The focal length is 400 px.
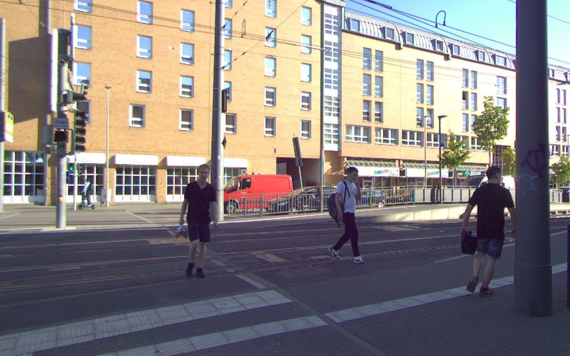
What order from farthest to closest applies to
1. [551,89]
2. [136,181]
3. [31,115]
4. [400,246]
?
1. [551,89]
2. [136,181]
3. [31,115]
4. [400,246]

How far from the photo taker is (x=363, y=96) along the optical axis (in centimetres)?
4314

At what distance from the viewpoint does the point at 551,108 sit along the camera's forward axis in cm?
5794

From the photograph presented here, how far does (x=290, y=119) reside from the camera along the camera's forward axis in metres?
39.4

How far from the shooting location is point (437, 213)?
55.1 feet

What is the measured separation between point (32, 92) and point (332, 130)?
25779mm

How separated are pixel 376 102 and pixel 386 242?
39.2m

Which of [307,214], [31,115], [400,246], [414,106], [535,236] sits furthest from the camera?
[414,106]

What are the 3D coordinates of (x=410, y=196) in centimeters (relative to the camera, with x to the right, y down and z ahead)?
(667, 94, 2070)

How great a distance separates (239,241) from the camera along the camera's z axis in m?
9.78

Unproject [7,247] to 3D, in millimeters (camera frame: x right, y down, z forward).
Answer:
(-5909, 1434, 9106)

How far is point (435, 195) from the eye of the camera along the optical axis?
21.4 metres

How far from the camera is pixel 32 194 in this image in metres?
30.9

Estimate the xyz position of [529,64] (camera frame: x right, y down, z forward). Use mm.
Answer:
(2723, -1206, 4250)

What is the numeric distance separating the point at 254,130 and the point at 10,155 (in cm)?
1853

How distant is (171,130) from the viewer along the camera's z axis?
114 feet

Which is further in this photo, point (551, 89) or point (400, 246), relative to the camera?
point (551, 89)

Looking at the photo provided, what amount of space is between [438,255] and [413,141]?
40.8 m

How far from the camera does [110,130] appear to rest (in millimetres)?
32699

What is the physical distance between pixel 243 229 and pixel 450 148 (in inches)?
1344

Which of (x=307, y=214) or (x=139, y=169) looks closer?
(x=307, y=214)

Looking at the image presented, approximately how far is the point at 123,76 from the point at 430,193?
25.4m

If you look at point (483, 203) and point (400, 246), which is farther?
point (400, 246)
